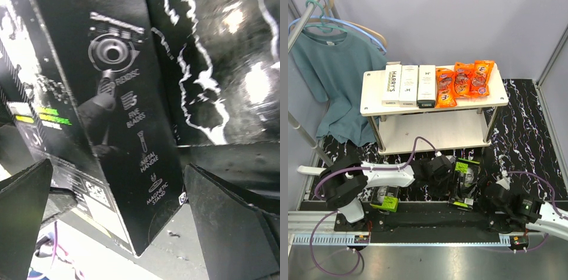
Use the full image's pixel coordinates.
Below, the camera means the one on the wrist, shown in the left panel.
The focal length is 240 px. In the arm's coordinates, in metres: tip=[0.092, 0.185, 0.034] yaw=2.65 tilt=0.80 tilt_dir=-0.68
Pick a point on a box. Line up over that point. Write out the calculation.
Box: pixel (123, 130)
Where the gripper would land: (145, 147)
Offset right in the image: about 0.014 m (measured in the arm's xy plane; from this camera angle, the point appears left of the landing spot)
Offset up in the image: about 0.046 m
Image right, in the arm's axes = (cos(yaw), sin(yaw)) = (cos(2.65), sin(2.65)) = (-0.882, 0.472)
Image up, in the arm's axes = (-sin(yaw), cos(yaw)) = (-0.472, -0.882)
Move = offset right * image right + offset up * image up = 0.014 * (-0.882, 0.472) + 0.046 * (-0.472, -0.882) = (-0.034, -0.034) m
Goal = tip + move = (0.092, 0.185) + (-0.034, -0.034) = (0.058, 0.151) m
Distance to move = sqrt((-0.034)^2 + (-0.034)^2) = 0.048 m
Lined up before the move (within 0.02 m)? 0.048 >= 0.02, so no
